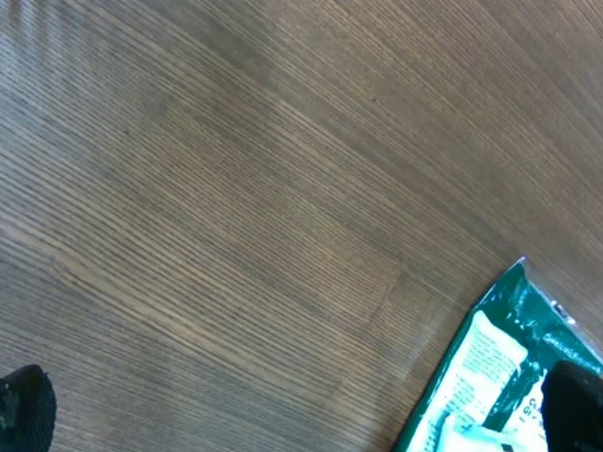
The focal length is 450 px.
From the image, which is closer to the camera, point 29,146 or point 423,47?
point 29,146

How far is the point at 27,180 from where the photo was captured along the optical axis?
201 mm

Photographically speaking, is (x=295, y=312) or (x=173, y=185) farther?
(x=295, y=312)

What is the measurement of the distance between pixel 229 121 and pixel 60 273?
0.358 ft

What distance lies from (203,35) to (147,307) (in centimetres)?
13.9

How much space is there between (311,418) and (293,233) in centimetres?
10.6

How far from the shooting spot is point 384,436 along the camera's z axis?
0.900 ft

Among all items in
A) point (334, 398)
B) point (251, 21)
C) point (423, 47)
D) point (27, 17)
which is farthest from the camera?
point (423, 47)

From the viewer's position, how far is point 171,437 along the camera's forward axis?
225 mm

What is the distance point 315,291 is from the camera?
25.5cm

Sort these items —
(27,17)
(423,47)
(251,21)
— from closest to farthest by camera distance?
(27,17) < (251,21) < (423,47)

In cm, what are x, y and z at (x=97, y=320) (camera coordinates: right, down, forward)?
(-9.6, 4.5, 21.2)

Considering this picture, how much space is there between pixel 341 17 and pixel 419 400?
0.239 m

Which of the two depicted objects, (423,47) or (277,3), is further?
(423,47)

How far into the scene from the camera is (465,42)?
0.295 m

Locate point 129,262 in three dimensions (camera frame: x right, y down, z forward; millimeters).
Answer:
(-83, 18, 217)

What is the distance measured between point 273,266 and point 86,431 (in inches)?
4.68

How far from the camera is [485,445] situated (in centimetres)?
26.3

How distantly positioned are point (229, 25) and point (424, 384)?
0.794 ft

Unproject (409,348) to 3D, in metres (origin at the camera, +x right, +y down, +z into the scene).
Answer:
(0.068, 0.077, 0.280)

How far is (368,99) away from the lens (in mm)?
267

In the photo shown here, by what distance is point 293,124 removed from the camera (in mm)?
249

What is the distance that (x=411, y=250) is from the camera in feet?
0.919
